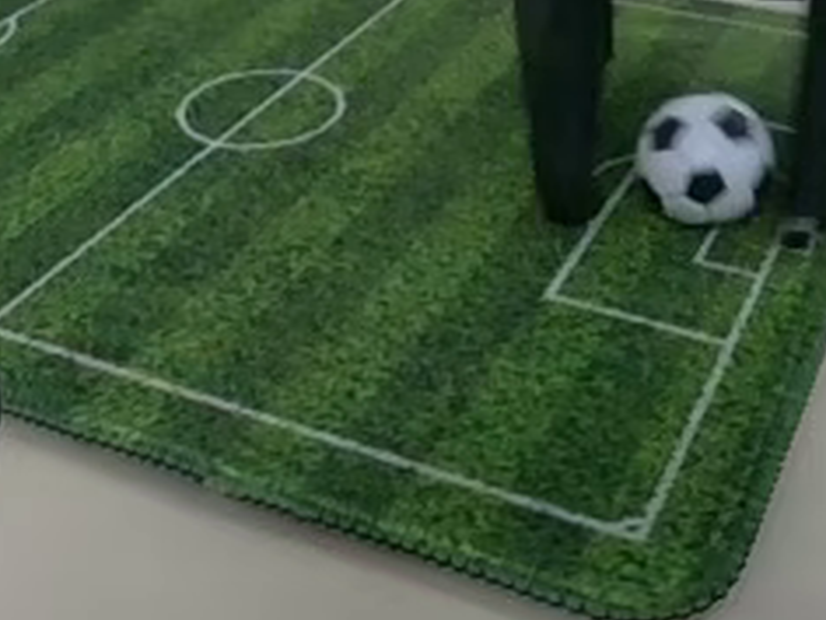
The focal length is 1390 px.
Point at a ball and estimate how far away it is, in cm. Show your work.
Pixel: (705, 145)
Endpoints: (638, 161), (775, 161)
Size in the image = 775 - 638 = 137 px
True size ~ 2.4 cm
Distance from the camera = focal length * true size / size in the image = 1390 * 2.4 / 137 = 24.4 cm
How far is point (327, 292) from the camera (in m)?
0.220
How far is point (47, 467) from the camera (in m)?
0.190
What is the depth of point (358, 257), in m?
0.229
